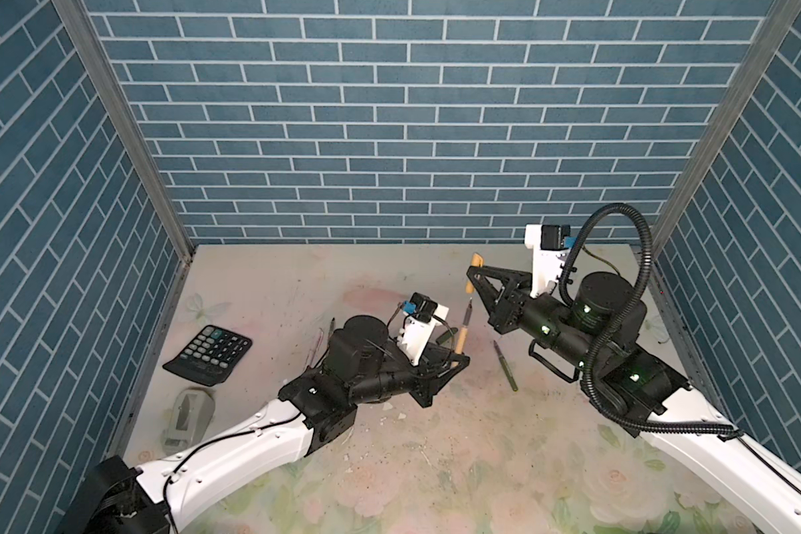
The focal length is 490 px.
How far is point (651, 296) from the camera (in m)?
1.166
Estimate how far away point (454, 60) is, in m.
0.903
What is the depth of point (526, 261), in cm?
122.6
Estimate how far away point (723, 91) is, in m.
0.957
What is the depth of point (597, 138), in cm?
103.6
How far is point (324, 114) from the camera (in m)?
0.991
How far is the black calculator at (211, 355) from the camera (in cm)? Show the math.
Edges: (188, 378), (234, 332)
Physical size ≈ 13.1 cm
Size in pixels = sqrt((234 - 188)^2 + (378 - 332)^2) = 65 px
Distance = focal length * physical size / size in pixels = 490 * 13.1 / 65 = 98.8 cm
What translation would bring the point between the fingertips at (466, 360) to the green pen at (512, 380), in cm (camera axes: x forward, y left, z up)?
25.6, -12.6, -7.6
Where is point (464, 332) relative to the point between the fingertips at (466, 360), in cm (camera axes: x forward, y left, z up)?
-2.3, 0.6, 4.4
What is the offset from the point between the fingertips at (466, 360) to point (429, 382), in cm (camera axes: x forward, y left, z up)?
-8.1, 6.1, -1.7
